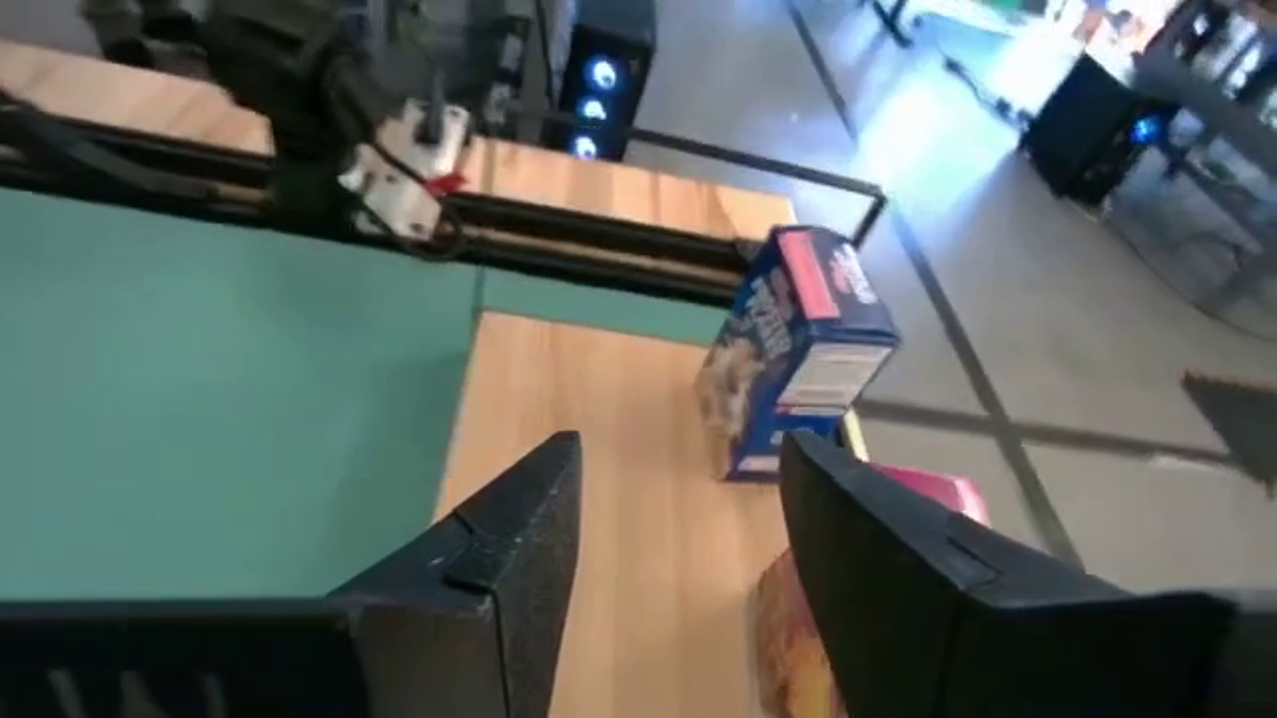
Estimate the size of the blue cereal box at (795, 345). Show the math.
True size ≈ 11.3 cm
Edge pixels: (728, 447), (855, 256)
Size in the image = √((855 − 728)² + (447 − 256)²) = 229 px
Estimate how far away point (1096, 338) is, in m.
2.133
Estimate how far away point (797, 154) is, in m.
2.511
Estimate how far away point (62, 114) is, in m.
0.469
